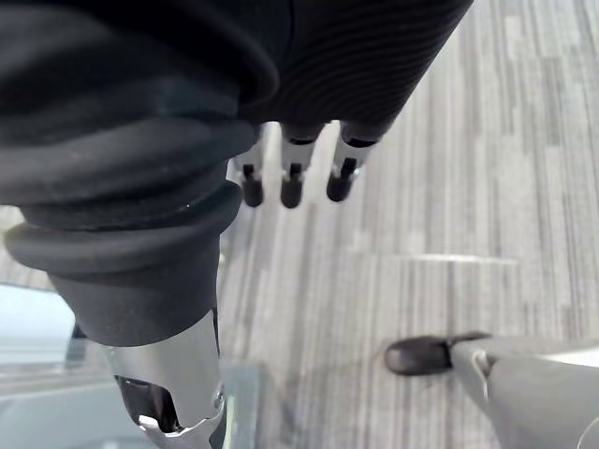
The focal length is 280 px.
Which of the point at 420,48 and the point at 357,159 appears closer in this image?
the point at 420,48

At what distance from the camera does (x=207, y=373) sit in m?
0.077

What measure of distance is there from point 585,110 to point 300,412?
89.7 cm

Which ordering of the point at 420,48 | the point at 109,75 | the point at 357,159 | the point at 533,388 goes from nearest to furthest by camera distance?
the point at 109,75
the point at 420,48
the point at 357,159
the point at 533,388

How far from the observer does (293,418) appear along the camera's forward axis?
0.585 metres

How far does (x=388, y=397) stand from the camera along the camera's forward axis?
0.547 metres

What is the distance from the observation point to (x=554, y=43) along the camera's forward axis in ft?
2.175

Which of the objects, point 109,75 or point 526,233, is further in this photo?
point 526,233

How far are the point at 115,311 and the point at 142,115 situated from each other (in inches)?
1.52

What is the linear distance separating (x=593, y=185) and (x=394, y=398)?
58.7 centimetres

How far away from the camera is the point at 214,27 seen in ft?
0.130

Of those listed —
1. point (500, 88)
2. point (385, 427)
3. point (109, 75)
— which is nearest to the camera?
point (109, 75)

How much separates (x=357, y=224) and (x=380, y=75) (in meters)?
0.610

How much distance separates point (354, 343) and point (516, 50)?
2.654 feet

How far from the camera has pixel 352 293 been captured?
622mm

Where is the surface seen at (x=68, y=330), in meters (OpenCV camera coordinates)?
(-0.560, 0.239, 0.710)

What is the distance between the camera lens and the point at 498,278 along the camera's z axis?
1.842ft

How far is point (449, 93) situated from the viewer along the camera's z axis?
0.705 m

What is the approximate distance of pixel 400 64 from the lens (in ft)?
0.221

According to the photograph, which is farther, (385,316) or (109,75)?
(385,316)

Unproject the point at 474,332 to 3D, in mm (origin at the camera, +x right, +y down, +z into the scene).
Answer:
(352, 186, 543)

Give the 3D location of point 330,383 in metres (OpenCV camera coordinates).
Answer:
(0.082, 0.304, 0.583)

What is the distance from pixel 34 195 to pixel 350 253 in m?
0.634
